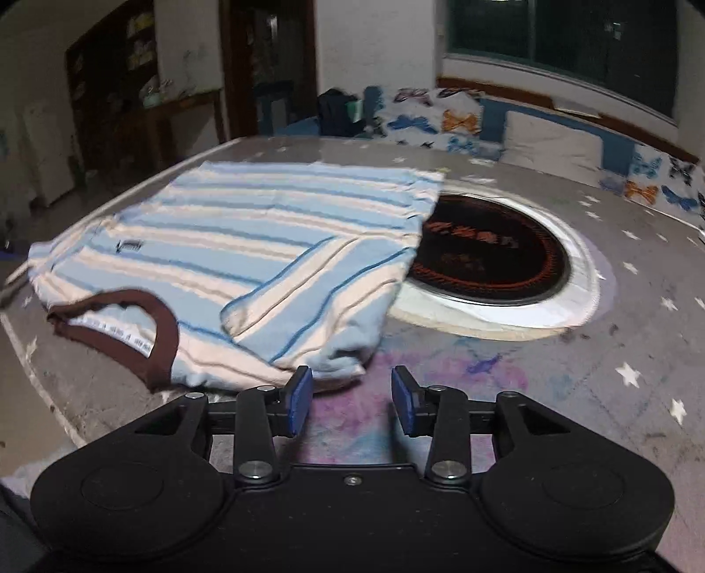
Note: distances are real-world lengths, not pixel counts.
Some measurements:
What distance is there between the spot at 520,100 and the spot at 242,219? 201.5 centimeters
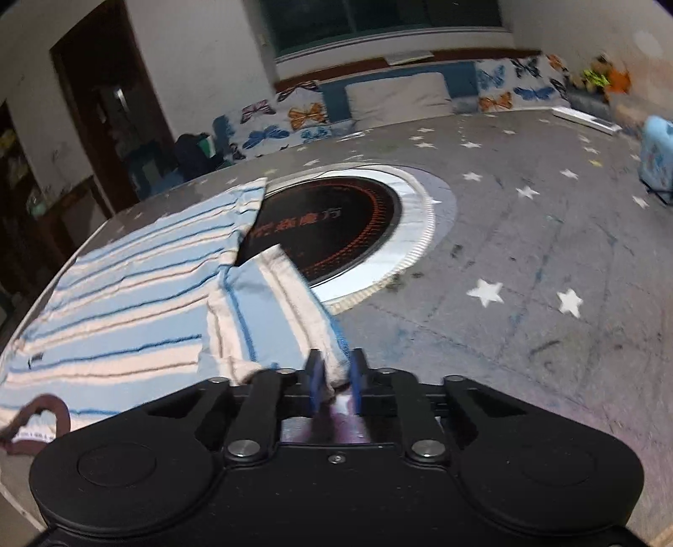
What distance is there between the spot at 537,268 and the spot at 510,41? 302.0 centimeters
